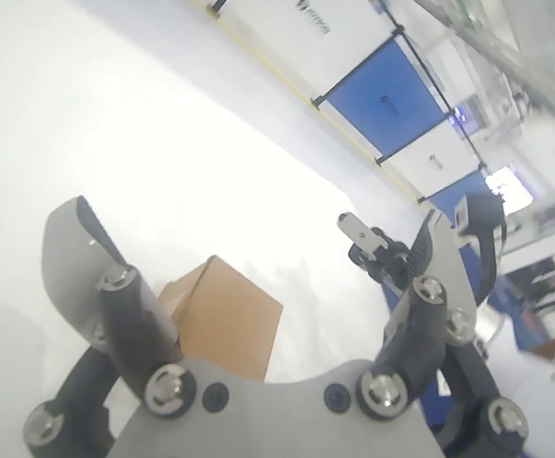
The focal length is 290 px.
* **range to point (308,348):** 0.39 m
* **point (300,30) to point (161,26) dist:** 1.50 m
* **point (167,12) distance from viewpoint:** 1.96 m
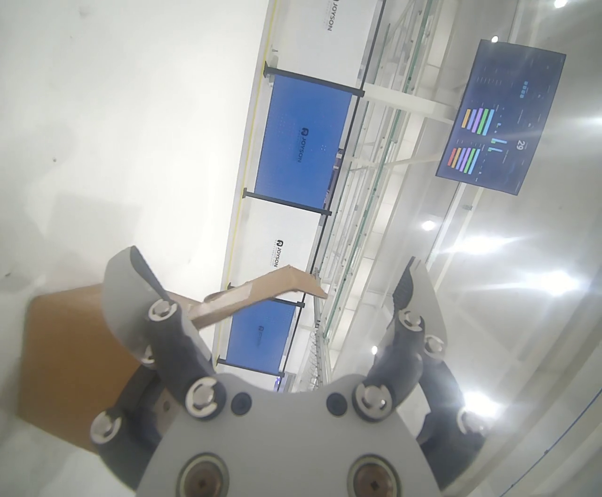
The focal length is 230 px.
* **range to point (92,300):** 0.16 m
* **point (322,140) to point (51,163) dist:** 3.08 m
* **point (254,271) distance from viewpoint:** 3.46 m
